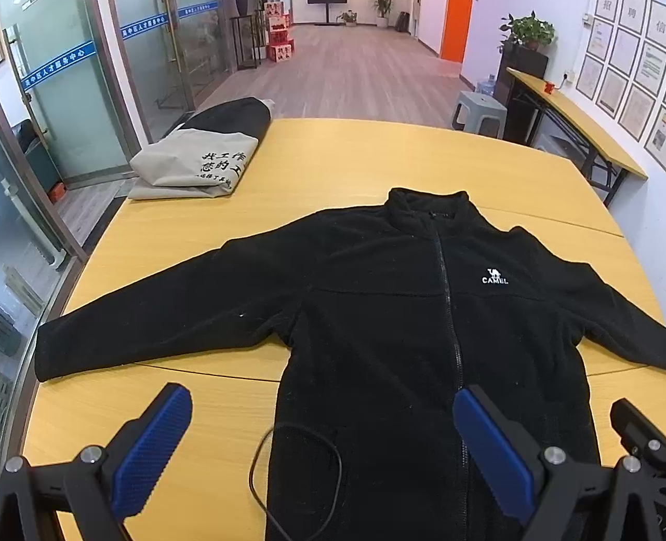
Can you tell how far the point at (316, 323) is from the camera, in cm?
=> 42.9
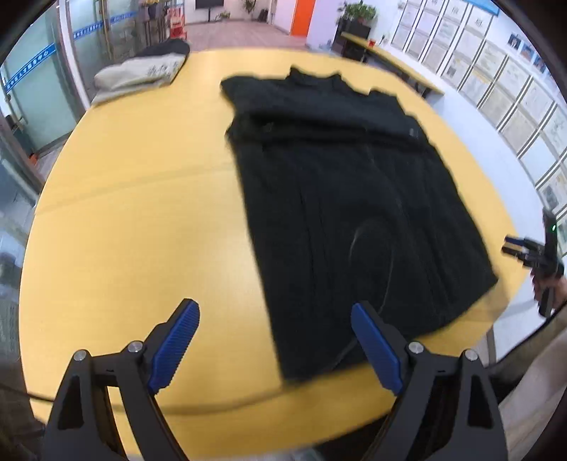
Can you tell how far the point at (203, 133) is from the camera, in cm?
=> 35.0
